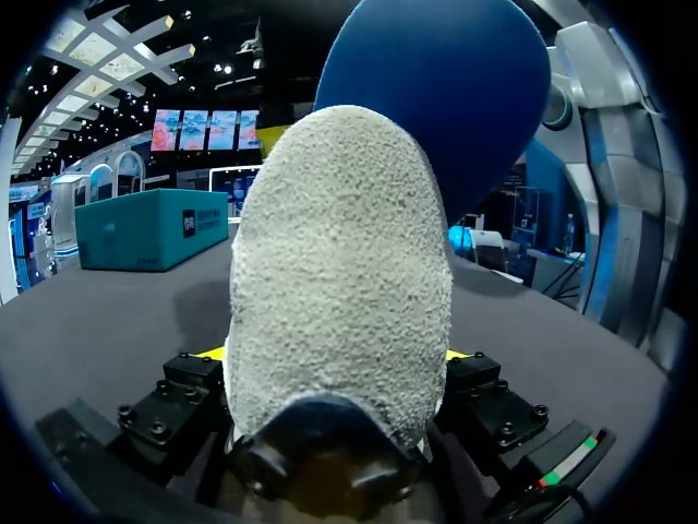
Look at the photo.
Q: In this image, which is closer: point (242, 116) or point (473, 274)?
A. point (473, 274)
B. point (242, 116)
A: A
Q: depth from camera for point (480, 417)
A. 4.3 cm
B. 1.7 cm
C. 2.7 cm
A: A
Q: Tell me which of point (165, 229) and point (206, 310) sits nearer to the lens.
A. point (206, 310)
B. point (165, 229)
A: A
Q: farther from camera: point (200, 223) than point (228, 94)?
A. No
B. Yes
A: A
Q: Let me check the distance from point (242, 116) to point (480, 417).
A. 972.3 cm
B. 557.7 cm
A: B
